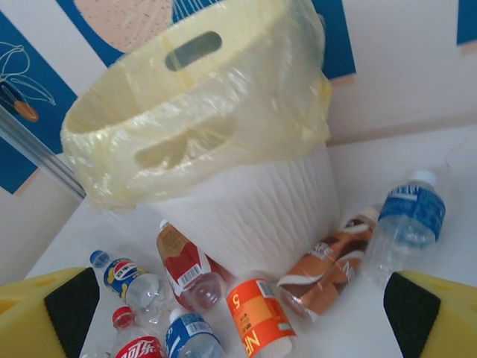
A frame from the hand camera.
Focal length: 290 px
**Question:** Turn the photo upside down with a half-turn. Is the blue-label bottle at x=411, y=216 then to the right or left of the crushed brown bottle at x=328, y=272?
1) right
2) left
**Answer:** 2) left

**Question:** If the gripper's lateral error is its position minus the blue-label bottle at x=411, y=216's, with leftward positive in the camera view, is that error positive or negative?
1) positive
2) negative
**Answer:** 1) positive

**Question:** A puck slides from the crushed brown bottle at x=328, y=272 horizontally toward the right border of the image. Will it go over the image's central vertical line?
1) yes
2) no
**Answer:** 2) no

